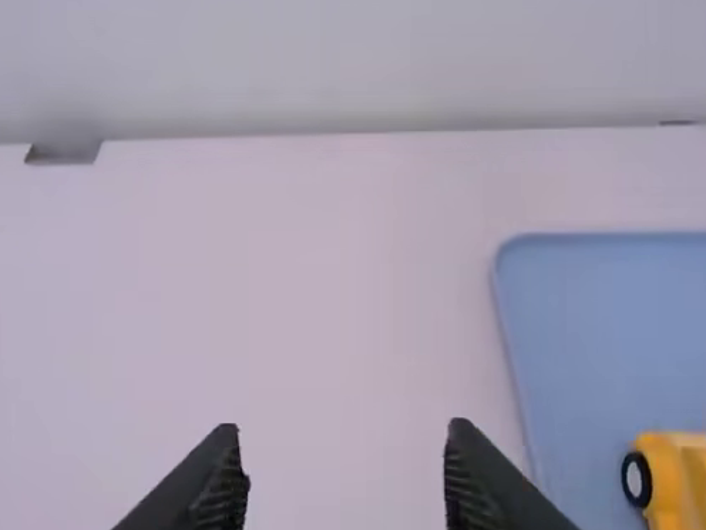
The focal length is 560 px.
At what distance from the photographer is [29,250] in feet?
1.378

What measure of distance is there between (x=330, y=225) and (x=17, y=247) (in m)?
0.242

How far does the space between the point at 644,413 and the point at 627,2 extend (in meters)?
0.328

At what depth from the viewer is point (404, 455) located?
0.323 metres

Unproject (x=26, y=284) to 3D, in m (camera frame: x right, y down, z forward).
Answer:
(-0.238, 0.014, 0.399)

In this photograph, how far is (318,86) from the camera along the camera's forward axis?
499 millimetres

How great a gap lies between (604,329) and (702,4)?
0.970 feet

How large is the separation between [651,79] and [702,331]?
25.5cm

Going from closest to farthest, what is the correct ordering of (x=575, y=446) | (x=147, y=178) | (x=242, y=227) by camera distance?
(x=575, y=446), (x=242, y=227), (x=147, y=178)

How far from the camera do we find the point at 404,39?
468mm

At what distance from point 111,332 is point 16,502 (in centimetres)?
11.2

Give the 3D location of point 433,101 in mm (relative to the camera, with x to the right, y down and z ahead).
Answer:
(75, -152, 516)

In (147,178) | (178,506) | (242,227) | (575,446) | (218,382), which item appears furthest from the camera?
(147,178)

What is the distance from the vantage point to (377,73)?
49.2 centimetres

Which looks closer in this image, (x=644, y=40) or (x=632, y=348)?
(x=632, y=348)

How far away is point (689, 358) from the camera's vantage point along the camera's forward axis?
0.361m

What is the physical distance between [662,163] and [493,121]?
5.97 inches

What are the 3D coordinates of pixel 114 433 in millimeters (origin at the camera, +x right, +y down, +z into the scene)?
(-142, 100, 330)

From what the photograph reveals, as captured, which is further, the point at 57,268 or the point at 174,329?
the point at 57,268

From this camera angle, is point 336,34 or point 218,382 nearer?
point 218,382

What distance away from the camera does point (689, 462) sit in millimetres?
273

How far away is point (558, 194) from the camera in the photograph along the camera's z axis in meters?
0.458

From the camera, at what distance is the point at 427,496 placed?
12.18 inches
